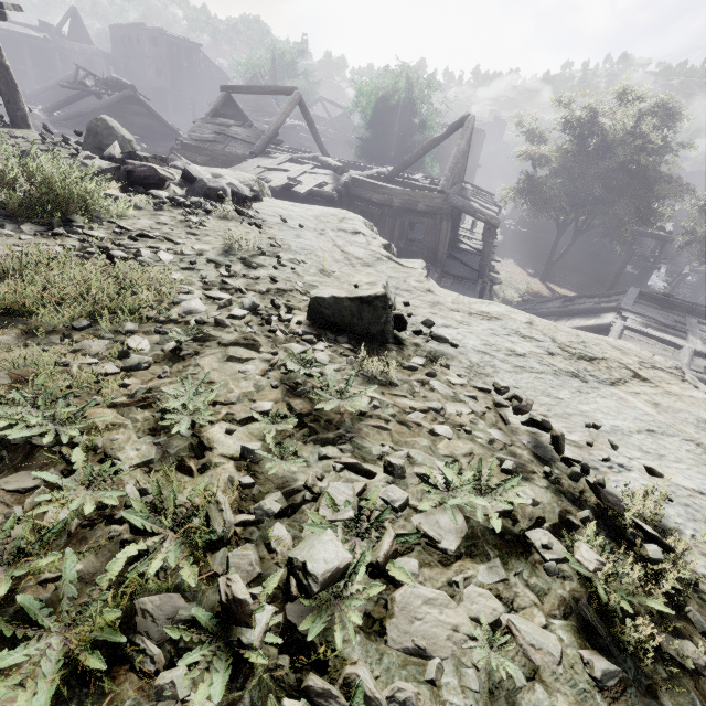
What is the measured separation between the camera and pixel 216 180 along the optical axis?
18.3ft

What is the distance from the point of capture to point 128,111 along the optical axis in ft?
74.0

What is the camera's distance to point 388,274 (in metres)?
4.39

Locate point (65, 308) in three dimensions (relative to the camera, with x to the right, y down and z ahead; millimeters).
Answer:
(-1900, -295, 2334)

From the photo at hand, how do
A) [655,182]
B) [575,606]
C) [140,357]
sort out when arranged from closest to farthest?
[575,606] < [140,357] < [655,182]

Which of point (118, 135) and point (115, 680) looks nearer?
point (115, 680)

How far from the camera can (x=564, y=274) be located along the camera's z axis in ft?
104

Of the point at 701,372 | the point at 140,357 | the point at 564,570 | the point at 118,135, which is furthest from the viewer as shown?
the point at 701,372

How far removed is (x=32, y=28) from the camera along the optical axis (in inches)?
1373

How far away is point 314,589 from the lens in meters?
1.07

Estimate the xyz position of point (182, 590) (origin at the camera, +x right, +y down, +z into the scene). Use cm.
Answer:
(-53, 74, 109)

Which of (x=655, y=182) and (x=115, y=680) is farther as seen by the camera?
(x=655, y=182)

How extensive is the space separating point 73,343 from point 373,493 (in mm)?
1841

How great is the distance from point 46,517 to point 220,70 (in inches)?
2557

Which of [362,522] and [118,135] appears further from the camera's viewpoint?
[118,135]

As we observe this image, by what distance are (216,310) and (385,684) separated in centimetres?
232

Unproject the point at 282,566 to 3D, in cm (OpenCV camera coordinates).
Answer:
(-24, 72, 120)

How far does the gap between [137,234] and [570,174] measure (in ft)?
92.9

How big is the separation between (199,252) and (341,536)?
315 centimetres

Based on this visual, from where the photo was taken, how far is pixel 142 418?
64.8 inches

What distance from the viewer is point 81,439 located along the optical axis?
1388 mm

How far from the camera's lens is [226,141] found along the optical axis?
17828 millimetres

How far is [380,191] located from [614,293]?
14.3 m
